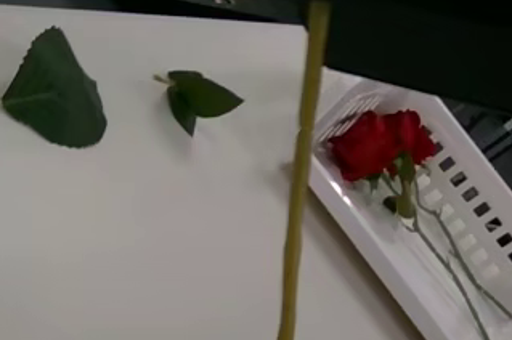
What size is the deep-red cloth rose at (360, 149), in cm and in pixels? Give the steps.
Real size ≈ 7.3 cm
Edge pixels: (335, 161), (394, 135)
Size in the image = √((394 − 335)² + (161 − 135)²) = 64 px
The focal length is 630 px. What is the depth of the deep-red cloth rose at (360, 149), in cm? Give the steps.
Depth = focal length × real size / size in the image = 630 × 7.3 / 64 = 71.9 cm
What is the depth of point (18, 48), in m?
0.491
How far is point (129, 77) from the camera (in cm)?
57.4
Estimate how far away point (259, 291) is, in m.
0.529
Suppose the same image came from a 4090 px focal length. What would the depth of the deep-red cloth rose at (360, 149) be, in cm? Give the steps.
Depth = focal length × real size / size in the image = 4090 × 7.3 / 64 = 466.5 cm
